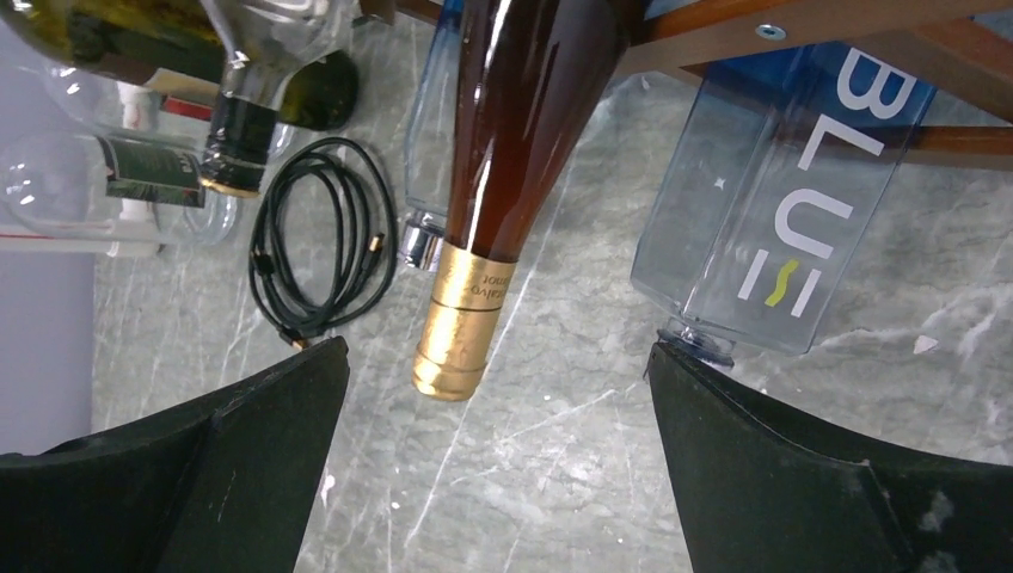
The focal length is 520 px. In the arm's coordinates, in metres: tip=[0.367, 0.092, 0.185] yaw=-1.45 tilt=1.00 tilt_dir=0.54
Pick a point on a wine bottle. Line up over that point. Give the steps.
Wine bottle: at (542, 48)
Going straight down, the gripper lands at: (673, 319)
Offset right in the image ≈ 0.005 m (measured in the arm's xy plane; from this camera angle, the point appears left of the landing spot)
Offset up in the image ≈ 0.093 m
Image right, in the arm's axes = (cos(yaw), sin(yaw)) = (cos(-1.45), sin(-1.45)) = (0.121, -0.993)
Image up, in the arm's axes = (-sin(yaw), cos(yaw)) = (0.993, 0.121)
Move = offset right · image right + offset up · image up = 0.005 · (0.121, -0.993) + 0.093 · (0.993, 0.121) = (0.093, 0.006) m
Goal = tip + move = (0.367, 0.092) + (0.093, 0.006) = (0.460, 0.098) m
Length of the move = √(0.093² + 0.006²) = 0.093 m
Lined up before the move (within 0.02 m)? 0.093 ≥ 0.02, so no
